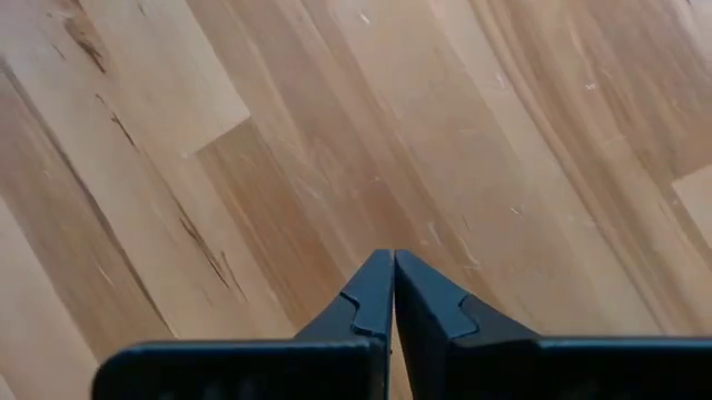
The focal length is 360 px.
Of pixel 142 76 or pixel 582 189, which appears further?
pixel 142 76

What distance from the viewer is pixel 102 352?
6.81 inches

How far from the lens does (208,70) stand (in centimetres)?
15.8

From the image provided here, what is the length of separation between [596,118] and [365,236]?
0.335 feet

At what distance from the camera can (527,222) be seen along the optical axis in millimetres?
144

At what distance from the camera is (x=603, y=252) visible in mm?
141

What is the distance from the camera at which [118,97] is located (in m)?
0.16

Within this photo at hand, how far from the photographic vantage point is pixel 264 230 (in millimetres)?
159

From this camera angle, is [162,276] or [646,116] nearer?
[646,116]

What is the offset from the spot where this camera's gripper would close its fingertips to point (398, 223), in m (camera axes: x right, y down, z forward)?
(0.004, -0.009, 0.042)

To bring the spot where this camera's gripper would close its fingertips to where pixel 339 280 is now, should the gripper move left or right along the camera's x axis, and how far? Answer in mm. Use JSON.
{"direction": "left", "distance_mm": 21}

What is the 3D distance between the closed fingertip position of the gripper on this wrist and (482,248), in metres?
0.05

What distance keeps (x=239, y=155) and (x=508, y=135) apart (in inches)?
4.46

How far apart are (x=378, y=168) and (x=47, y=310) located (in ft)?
0.58

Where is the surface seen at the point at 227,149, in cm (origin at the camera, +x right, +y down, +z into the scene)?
(-6.0, -2.3, 15.9)

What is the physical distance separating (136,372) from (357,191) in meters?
0.12

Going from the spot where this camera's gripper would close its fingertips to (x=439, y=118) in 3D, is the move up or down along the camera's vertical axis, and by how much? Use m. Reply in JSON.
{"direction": "up", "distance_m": 0.052}

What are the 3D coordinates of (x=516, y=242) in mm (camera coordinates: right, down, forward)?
(62, 16, 145)

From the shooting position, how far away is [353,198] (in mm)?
153

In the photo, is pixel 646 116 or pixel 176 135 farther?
pixel 176 135

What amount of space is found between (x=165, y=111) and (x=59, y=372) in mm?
141

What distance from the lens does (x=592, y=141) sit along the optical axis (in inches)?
5.48

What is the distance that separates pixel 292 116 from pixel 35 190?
133mm

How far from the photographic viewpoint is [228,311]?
0.16 m

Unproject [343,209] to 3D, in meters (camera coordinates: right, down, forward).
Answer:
(-0.009, 0.003, 0.154)
